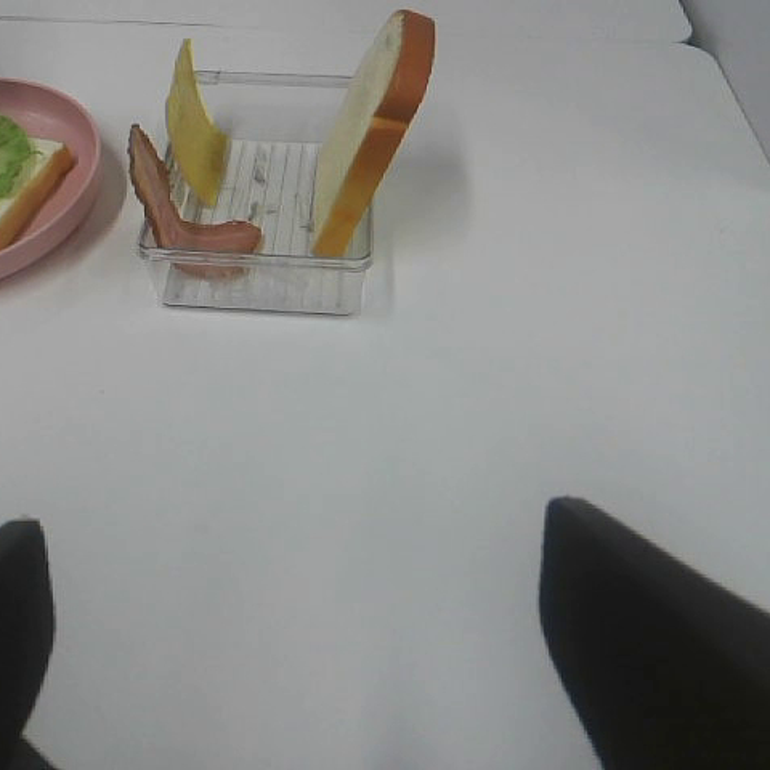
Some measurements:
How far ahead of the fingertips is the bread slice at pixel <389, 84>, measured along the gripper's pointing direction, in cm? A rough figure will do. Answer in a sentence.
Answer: Along the gripper's pointing direction, the bread slice at pixel <389, 84> lies ahead of the fingertips by 34 cm.
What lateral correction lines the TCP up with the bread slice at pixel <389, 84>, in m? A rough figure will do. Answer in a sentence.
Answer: To line the gripper up with the bread slice at pixel <389, 84>, it needs to move 0.06 m right.
